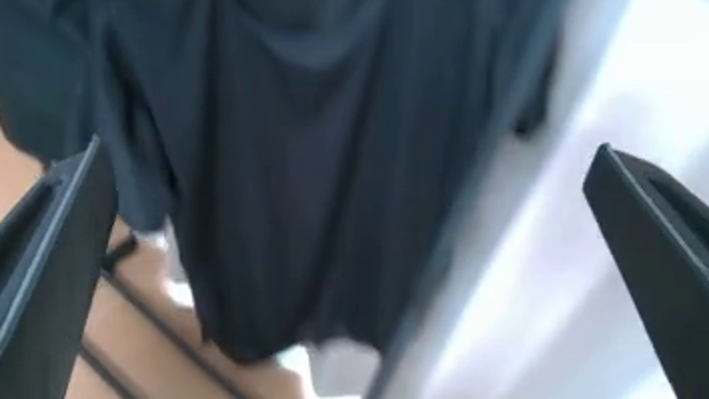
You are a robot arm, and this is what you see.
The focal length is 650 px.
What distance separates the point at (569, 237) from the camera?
roughly 828 millimetres
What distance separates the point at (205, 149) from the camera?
roughly 655 millimetres
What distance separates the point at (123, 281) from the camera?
roughly 1472 millimetres
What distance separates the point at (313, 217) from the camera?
roughly 724 millimetres
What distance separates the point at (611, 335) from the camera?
roughly 830 millimetres
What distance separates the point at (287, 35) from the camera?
roughly 584 millimetres
